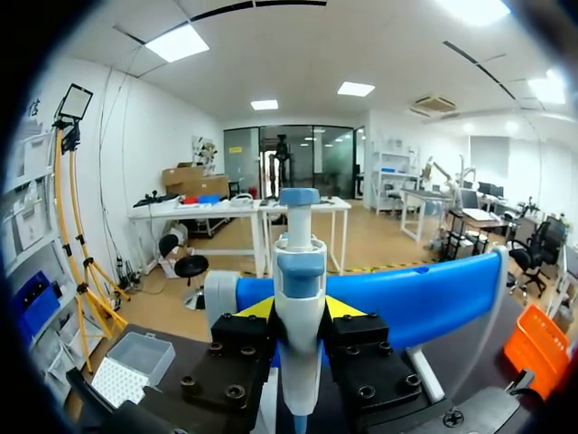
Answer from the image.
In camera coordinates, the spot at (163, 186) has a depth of 2.49 m.
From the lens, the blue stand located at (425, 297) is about 0.11 m away.
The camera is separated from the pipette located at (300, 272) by 0.08 m.
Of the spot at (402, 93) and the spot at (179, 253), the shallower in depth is the spot at (179, 253).
